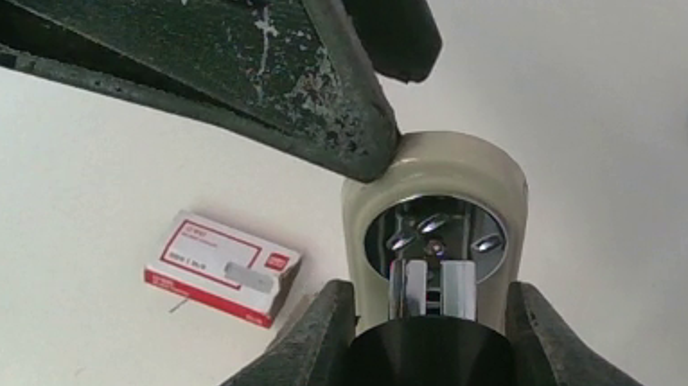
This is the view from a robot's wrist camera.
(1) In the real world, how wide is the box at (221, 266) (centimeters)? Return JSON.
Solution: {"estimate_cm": 4}
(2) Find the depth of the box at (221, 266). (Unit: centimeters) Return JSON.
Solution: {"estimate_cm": 38}
